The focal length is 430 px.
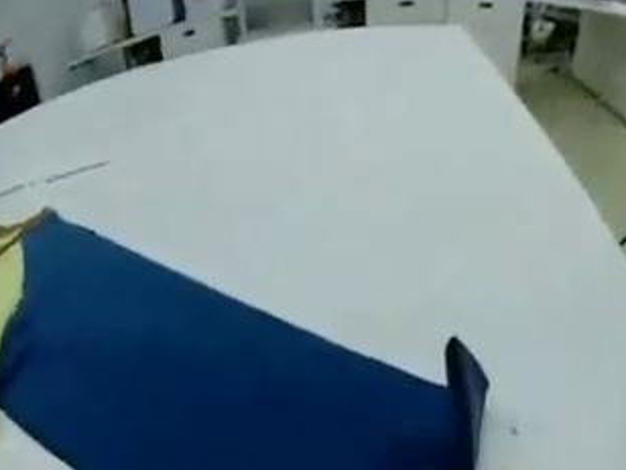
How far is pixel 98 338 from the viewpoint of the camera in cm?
23.1

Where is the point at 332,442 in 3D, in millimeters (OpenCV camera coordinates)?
(4, 80, 156)

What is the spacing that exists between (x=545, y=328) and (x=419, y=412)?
7.9 centimetres

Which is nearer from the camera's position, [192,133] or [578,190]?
[578,190]

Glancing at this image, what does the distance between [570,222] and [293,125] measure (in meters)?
0.284

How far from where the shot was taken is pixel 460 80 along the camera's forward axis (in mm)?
481

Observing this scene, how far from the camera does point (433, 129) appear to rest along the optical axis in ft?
1.233

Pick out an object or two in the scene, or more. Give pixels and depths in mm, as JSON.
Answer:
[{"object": "white table", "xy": [334, 161], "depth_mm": 351}]

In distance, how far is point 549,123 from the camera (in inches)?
87.26

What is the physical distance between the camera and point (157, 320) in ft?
0.764

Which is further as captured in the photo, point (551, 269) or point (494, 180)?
point (494, 180)

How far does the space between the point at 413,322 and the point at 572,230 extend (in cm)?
12.4

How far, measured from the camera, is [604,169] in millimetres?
1740

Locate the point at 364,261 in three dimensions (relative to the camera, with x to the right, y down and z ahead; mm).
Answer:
(30, 15, 247)

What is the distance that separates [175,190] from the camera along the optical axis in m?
0.368

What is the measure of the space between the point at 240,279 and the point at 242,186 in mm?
113

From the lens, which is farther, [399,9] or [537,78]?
[537,78]

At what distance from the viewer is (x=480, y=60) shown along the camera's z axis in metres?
0.552
